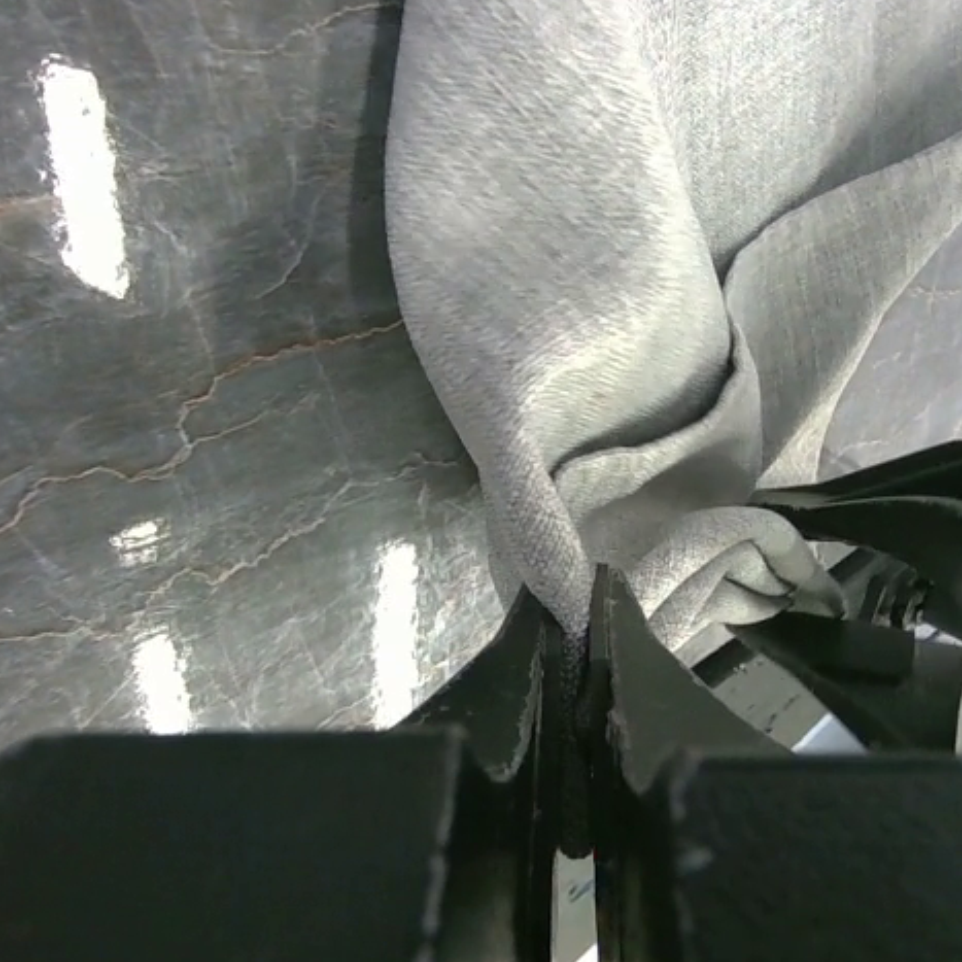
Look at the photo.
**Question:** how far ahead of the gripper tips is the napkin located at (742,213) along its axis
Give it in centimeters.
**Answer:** 11.2

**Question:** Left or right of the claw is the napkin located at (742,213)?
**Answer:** right

